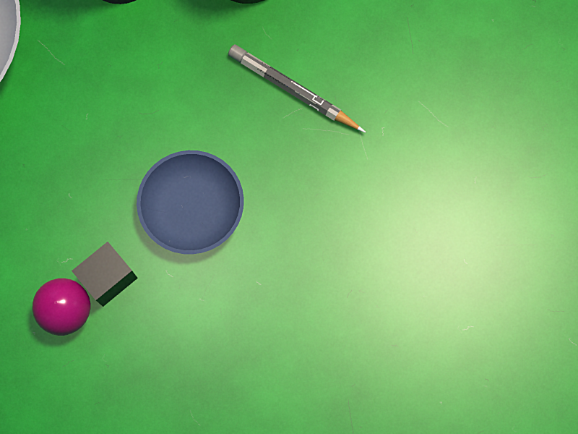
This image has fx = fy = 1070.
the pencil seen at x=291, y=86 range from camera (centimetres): 85
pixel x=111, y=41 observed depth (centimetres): 87
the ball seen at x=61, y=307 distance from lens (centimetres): 78
